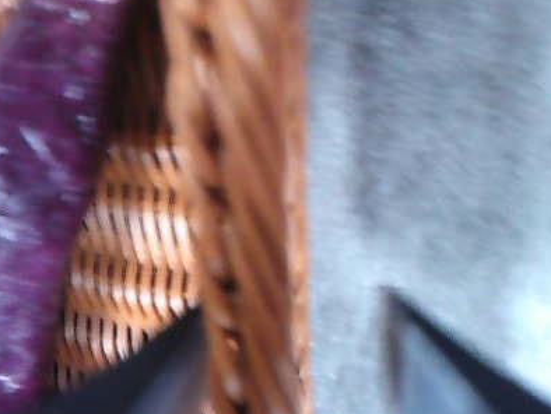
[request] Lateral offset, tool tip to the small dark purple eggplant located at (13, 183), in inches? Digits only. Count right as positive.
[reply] -2.4
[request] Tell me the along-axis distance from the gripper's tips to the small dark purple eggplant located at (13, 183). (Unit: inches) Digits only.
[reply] 0.6
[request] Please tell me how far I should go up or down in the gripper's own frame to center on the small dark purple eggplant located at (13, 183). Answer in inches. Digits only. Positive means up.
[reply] 1.0
